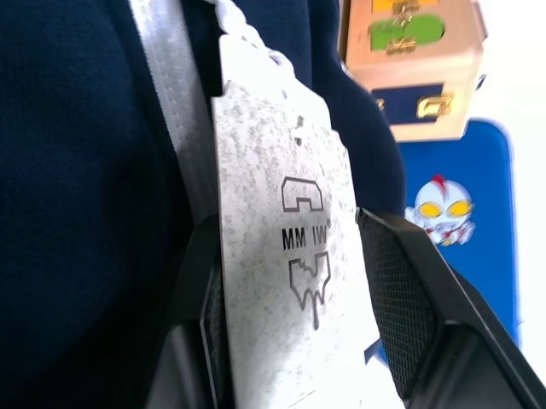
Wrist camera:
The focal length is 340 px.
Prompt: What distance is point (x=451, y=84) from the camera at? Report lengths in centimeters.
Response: Point (x=451, y=84) lies at roughly 36.9 cm from the camera.

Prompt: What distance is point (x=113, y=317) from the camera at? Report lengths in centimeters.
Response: Point (x=113, y=317) lies at roughly 6.7 cm from the camera.

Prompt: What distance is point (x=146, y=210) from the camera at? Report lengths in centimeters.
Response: Point (x=146, y=210) lies at roughly 7.5 cm from the camera.

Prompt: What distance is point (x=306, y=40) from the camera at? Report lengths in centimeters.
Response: Point (x=306, y=40) lies at roughly 11.7 cm from the camera.

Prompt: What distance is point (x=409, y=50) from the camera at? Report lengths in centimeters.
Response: Point (x=409, y=50) lies at roughly 36.4 cm from the camera.

